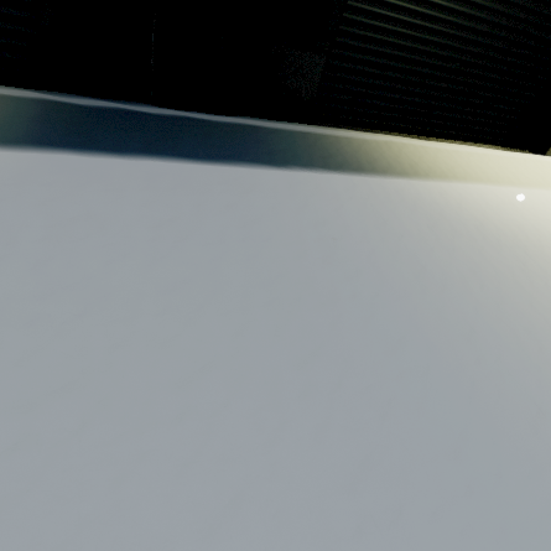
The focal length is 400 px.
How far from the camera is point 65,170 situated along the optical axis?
303 cm

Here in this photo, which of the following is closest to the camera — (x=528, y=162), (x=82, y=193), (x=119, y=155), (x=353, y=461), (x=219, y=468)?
(x=219, y=468)

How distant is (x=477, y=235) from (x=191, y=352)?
10.5 ft

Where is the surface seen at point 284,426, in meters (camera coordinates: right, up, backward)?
(0.04, -0.72, -1.94)

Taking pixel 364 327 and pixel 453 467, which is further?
pixel 364 327

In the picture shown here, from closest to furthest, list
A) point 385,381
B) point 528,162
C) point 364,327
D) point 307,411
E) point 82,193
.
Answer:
point 307,411
point 385,381
point 364,327
point 82,193
point 528,162

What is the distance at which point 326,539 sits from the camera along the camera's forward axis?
1641mm

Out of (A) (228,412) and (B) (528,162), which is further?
(B) (528,162)

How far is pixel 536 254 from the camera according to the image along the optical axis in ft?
13.0

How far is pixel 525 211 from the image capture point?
4.73 meters

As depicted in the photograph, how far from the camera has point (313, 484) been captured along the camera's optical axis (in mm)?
1778

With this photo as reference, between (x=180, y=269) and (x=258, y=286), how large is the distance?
1.69ft

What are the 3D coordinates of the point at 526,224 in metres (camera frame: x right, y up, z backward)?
(2.88, 0.59, -4.44)

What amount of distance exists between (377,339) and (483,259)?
1.77m

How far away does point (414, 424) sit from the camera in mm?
2138

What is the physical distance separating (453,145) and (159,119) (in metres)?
4.44

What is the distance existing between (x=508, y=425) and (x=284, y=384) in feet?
4.38

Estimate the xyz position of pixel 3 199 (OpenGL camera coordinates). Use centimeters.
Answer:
(-178, 50, -263)

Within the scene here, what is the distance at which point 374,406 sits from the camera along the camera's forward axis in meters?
2.15

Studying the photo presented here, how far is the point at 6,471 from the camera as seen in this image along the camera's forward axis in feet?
5.08

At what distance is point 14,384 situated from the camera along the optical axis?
1784mm

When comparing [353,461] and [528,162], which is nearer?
[353,461]

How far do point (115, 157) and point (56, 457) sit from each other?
2471 millimetres
